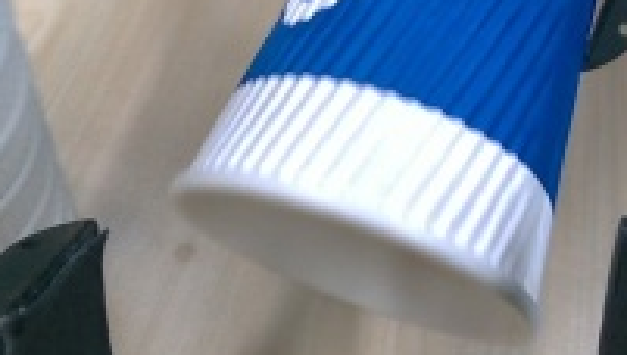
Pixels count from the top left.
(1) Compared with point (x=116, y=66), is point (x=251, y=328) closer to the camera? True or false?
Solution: True
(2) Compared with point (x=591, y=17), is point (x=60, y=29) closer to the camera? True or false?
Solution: False
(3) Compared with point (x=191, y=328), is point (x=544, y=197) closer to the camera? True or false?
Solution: True
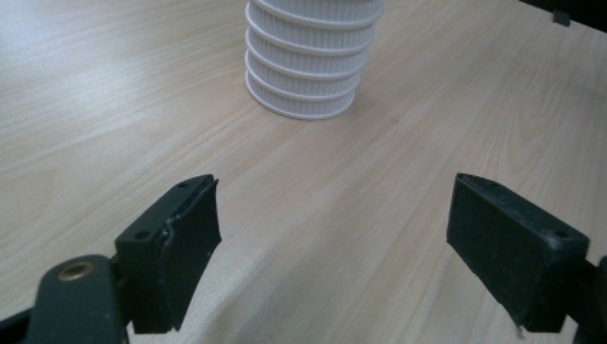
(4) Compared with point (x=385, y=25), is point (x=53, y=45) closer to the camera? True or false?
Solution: True
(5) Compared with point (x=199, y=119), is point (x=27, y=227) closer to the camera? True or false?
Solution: True
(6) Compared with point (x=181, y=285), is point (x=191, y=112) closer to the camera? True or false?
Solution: False
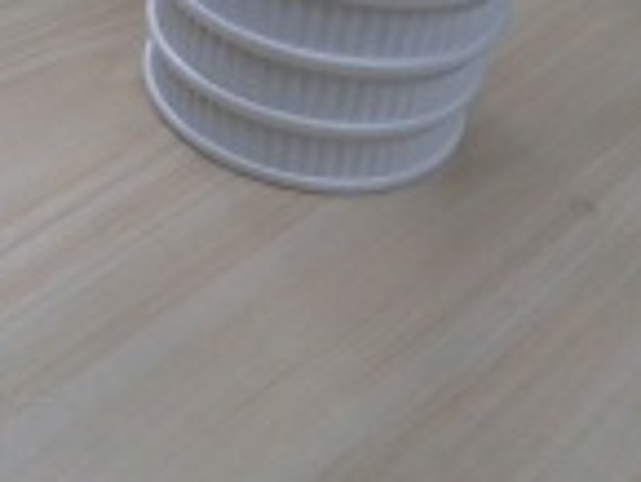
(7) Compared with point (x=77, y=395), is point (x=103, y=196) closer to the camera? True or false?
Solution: False
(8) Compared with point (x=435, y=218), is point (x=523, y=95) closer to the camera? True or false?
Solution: False
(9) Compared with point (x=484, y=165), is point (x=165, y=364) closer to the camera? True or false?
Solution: True
